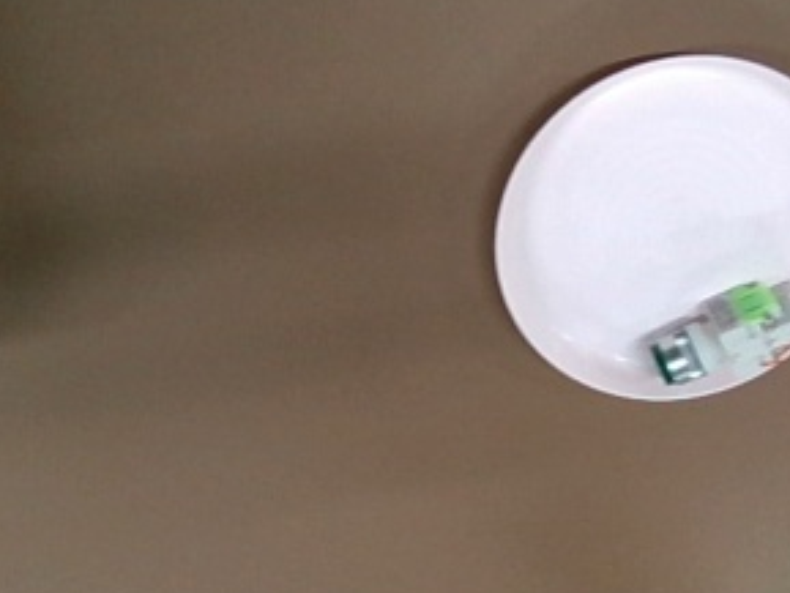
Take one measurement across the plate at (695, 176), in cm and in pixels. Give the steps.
Real size ~ 17.8 cm
Opposite edges: (680, 56), (680, 397)
Size in pixels = 397 - 56 = 341 px
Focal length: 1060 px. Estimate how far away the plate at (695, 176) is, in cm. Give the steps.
Depth = focal length * real size / size in pixels = 1060 * 17.8 / 341 = 55.3 cm
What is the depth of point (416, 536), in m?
0.612
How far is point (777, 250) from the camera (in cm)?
54.3
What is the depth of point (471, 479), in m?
0.597
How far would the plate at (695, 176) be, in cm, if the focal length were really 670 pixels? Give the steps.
Depth = focal length * real size / size in pixels = 670 * 17.8 / 341 = 35.0 cm
